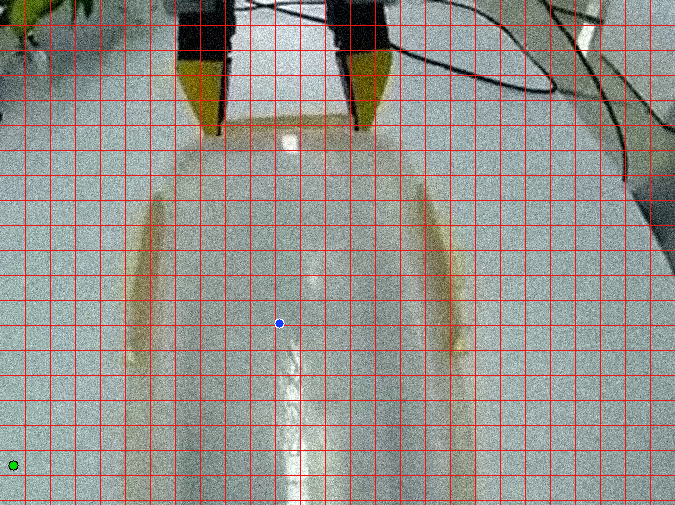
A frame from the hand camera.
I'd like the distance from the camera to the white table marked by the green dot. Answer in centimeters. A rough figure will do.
19 cm.
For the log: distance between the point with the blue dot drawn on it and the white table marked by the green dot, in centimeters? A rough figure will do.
19 cm.
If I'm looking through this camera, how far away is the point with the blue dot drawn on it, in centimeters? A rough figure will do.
19 cm.
